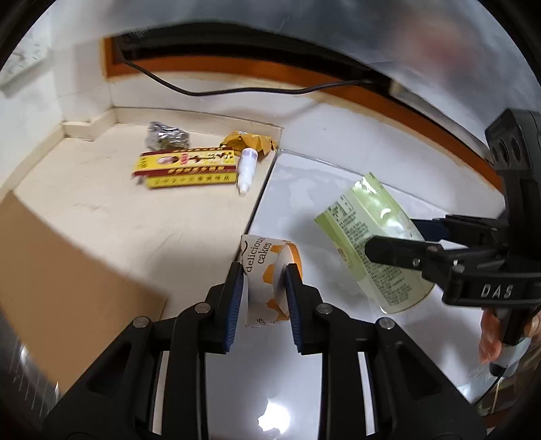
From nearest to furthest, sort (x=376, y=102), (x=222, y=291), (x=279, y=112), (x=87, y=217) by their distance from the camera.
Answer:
(x=222, y=291) < (x=87, y=217) < (x=376, y=102) < (x=279, y=112)

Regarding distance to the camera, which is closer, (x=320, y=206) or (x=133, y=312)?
(x=133, y=312)

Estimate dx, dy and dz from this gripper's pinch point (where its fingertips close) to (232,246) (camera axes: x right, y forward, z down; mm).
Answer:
(-34, 85, 2)

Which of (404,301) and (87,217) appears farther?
(87,217)

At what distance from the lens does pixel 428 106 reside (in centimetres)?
21.0

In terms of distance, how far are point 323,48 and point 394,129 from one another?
16.8cm

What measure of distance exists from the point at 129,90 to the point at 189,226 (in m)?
0.351

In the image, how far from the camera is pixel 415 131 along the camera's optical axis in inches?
10.26

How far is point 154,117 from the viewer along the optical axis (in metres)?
0.354

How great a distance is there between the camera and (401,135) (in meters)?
0.274

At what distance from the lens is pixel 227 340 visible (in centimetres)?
6.4

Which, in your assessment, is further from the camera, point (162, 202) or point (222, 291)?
point (162, 202)

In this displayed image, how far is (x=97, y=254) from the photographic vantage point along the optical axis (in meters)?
0.174

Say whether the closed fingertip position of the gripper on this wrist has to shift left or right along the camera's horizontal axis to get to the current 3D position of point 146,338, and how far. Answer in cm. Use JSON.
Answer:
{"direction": "left", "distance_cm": 4.1}

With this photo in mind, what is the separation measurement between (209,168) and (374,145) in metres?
0.262

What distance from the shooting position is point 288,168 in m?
0.317

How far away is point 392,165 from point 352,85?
0.513ft

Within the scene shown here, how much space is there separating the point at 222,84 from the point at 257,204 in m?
0.208

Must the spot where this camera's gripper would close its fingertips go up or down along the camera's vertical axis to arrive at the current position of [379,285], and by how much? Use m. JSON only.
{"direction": "down", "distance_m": 0.026}

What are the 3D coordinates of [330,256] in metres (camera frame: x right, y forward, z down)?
(0.073, 0.226, 0.050)

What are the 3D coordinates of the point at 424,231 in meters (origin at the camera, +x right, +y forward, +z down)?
(0.146, 0.151, 0.017)

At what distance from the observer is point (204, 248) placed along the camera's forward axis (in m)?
0.208

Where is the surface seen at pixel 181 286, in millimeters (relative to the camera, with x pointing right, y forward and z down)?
(-80, 177, 70)

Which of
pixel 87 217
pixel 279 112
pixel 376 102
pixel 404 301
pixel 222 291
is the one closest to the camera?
pixel 222 291

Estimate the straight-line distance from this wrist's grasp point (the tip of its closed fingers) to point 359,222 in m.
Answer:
0.081

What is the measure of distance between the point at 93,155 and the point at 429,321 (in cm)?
60.9

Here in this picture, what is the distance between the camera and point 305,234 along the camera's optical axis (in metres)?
0.241
